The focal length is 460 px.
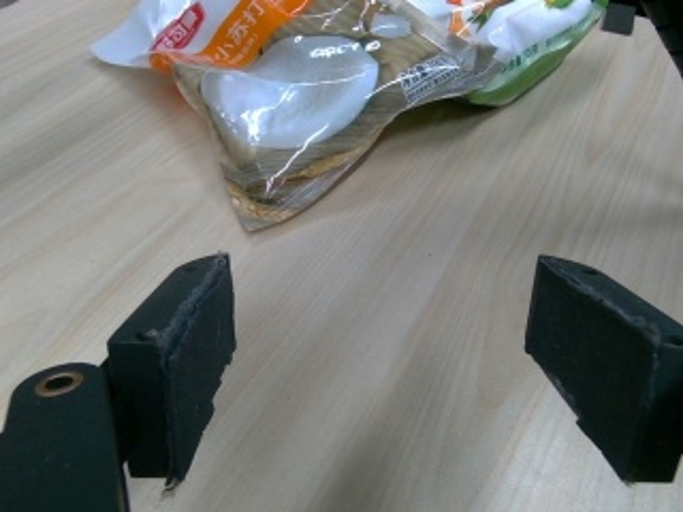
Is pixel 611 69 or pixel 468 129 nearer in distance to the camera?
pixel 468 129

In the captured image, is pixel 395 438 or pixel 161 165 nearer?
pixel 395 438

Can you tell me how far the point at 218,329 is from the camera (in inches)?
3.49

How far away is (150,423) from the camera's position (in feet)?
0.223

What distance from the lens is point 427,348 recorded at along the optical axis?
0.179 meters

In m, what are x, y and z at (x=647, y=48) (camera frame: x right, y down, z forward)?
(0.216, -0.147, 0.324)

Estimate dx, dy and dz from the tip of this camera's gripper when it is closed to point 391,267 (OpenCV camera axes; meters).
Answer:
(0.012, -0.002, 0.089)

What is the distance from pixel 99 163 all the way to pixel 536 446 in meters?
0.240

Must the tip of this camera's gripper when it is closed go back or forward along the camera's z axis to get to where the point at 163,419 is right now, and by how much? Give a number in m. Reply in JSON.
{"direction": "back", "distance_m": 0.046}

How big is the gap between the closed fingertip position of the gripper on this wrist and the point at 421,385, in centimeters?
7.2

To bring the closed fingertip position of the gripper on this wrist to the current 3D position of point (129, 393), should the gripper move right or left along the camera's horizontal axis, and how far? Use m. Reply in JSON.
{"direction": "left", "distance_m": 0.041}

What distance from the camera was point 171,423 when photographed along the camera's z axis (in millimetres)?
68

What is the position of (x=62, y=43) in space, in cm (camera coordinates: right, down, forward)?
(-19.2, -14.7, 31.8)

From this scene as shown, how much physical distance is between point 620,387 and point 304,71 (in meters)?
0.211

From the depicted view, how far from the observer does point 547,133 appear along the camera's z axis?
263 millimetres

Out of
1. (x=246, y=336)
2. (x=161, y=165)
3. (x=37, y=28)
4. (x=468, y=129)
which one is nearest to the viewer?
(x=246, y=336)

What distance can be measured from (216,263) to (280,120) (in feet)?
0.472

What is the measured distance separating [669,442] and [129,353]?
3.25 inches

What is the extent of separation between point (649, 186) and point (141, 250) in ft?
0.828

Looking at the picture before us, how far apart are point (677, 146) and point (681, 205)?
0.050 metres

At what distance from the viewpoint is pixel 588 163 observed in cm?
24.7

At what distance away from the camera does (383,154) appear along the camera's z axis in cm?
24.9

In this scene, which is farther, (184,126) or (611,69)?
(611,69)

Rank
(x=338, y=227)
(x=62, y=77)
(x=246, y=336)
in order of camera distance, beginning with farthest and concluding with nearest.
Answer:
1. (x=62, y=77)
2. (x=338, y=227)
3. (x=246, y=336)

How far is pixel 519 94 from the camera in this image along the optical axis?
11.23 inches

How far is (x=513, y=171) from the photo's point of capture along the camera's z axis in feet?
0.795

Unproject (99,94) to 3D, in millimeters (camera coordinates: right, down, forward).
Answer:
(-147, -98, 280)
